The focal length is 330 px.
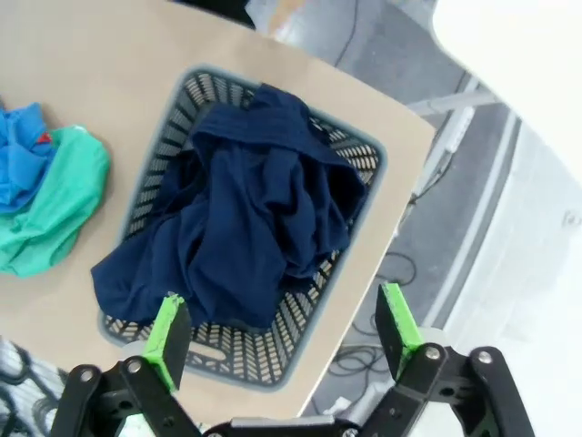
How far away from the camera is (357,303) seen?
1.603 ft

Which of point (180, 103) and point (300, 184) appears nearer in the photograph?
point (300, 184)

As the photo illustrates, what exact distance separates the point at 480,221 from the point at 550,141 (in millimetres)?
1087

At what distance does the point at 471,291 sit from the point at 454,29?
1311 millimetres

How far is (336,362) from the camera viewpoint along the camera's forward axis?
1524 mm

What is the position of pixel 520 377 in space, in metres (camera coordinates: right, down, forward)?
(0.874, 0.577, 0.958)

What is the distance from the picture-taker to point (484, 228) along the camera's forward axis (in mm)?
1482

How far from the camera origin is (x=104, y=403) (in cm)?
8.2

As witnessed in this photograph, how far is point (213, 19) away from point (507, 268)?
146.0 cm

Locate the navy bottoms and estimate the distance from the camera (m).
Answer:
(245, 228), 0.276 m

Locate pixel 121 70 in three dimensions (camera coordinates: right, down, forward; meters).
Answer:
(-0.228, -0.208, 0.369)

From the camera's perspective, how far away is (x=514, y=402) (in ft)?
0.216

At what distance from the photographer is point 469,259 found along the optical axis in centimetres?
150.1

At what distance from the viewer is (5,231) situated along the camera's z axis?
279 millimetres

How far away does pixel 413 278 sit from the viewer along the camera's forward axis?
1.521 m

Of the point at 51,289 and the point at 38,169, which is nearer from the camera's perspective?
the point at 38,169

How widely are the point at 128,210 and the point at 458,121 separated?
4.969 ft

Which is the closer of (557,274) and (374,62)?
(557,274)
